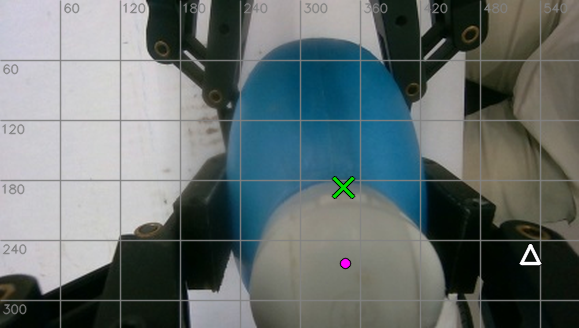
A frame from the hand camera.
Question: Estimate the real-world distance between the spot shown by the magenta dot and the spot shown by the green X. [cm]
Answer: 1.5

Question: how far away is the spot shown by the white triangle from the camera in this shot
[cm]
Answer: 6.2

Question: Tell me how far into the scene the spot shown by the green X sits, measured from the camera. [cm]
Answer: 6.3

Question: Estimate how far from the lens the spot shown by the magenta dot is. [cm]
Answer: 6.0

